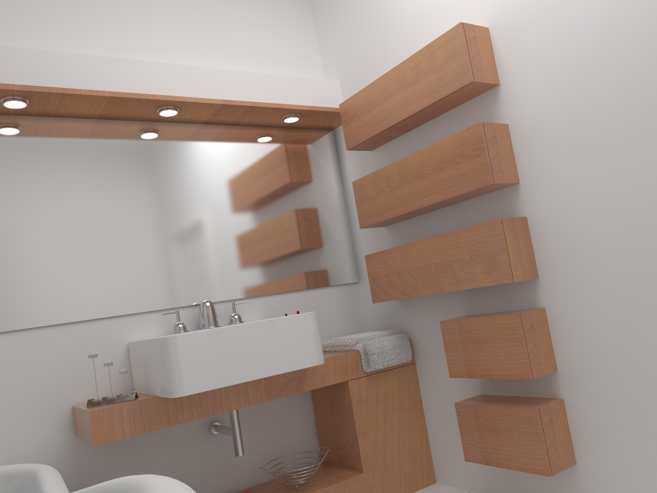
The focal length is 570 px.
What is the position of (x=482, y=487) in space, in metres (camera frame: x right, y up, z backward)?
(0.69, -1.08, -2.55)

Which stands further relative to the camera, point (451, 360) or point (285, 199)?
point (285, 199)

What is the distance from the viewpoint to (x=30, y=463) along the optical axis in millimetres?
1980

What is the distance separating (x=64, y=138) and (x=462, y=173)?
1.70 metres

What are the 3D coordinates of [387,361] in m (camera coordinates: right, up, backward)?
(0.28, -0.55, -2.71)

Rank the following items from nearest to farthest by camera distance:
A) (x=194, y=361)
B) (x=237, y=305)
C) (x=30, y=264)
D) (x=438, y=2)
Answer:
(x=194, y=361) → (x=30, y=264) → (x=438, y=2) → (x=237, y=305)

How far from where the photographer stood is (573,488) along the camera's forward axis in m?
2.17

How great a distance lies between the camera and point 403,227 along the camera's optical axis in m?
2.85

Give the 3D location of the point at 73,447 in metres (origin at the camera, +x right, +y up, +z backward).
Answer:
(-1.02, -0.81, -2.28)

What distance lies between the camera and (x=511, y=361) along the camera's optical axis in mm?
2158

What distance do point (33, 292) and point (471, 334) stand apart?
178 cm

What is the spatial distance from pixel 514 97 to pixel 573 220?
547 millimetres

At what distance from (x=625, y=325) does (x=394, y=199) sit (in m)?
1.10

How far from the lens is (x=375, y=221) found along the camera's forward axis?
277 centimetres

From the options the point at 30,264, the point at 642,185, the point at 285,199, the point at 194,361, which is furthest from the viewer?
the point at 285,199

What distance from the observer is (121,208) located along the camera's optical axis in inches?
100

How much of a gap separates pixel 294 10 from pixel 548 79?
5.62 feet

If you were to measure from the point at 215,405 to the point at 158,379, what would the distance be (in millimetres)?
264

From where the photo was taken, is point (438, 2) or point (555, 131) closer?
point (555, 131)

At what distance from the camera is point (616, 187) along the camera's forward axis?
1941mm

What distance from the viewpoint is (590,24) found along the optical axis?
1.97m

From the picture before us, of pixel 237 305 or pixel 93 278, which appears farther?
pixel 237 305

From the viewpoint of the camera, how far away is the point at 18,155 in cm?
235
